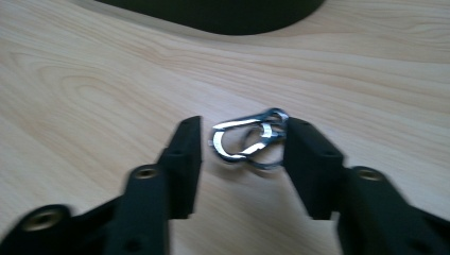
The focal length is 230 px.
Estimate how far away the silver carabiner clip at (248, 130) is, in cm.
13.4
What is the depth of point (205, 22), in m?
0.182
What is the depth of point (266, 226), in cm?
11.0
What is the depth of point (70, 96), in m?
0.173
